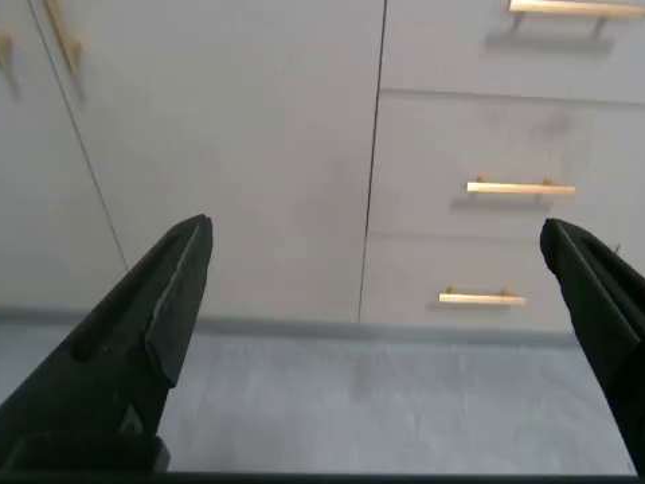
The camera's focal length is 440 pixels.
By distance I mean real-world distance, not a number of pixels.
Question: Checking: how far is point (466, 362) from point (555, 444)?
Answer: Approximately 19.8 centimetres

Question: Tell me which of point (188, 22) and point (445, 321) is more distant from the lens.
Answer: Point (445, 321)

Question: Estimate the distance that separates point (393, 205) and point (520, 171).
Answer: Approximately 19.9 centimetres

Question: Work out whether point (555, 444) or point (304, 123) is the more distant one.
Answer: Point (555, 444)

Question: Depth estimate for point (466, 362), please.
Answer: Approximately 83.4 centimetres

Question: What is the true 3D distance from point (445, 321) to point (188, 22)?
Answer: Approximately 70.6 centimetres

